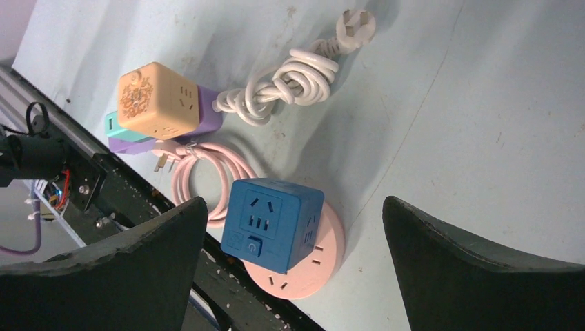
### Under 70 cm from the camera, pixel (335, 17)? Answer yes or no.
Yes

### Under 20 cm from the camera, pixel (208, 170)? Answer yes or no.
No

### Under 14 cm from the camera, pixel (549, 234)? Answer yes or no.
No

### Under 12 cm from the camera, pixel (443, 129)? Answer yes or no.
No

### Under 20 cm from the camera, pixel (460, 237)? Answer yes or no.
Yes

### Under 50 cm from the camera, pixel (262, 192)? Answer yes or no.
Yes

